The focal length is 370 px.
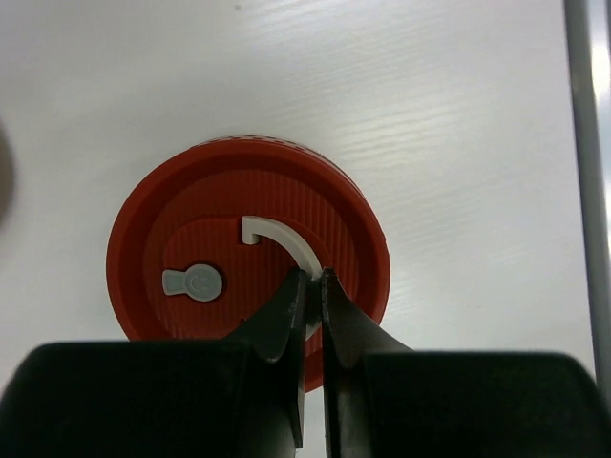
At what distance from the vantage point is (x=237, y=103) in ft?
0.619

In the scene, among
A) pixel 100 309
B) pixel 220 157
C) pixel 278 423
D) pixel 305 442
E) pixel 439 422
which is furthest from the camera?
pixel 305 442

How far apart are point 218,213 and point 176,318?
0.166 ft

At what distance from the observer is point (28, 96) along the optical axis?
7.26 inches

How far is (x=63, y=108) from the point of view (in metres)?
0.186

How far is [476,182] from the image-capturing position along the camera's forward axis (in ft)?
0.668

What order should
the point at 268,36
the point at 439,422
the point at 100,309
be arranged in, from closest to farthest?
the point at 439,422
the point at 268,36
the point at 100,309

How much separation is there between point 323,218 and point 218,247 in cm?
4.5

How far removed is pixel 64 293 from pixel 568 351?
30.9cm

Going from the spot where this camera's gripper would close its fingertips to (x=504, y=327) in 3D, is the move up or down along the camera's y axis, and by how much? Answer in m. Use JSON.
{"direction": "down", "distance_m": 0.041}

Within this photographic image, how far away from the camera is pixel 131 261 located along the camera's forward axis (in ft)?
0.517

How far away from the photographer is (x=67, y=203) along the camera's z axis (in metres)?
0.199

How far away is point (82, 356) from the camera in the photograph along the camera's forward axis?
0.034 metres

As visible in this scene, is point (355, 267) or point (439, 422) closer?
point (439, 422)

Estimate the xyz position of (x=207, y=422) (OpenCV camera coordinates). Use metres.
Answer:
(-0.008, 0.016, 0.030)

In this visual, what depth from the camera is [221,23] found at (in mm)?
179

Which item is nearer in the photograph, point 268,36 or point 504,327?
point 268,36

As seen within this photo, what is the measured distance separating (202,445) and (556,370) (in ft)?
0.101

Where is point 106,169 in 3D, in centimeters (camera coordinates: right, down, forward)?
(-10.7, -3.2, 19.5)

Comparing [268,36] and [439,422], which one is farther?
[268,36]

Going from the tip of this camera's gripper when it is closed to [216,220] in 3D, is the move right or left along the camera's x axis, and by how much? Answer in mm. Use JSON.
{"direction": "left", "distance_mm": 39}

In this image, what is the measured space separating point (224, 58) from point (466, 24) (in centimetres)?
12.1

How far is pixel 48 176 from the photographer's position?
195mm

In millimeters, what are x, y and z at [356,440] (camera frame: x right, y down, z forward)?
(4, 19, 34)

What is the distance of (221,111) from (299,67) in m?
0.045

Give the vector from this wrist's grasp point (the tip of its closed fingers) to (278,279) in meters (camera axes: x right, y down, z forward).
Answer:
(-0.014, 0.002, 0.008)

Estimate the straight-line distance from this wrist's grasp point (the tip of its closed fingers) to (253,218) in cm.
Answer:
3.3
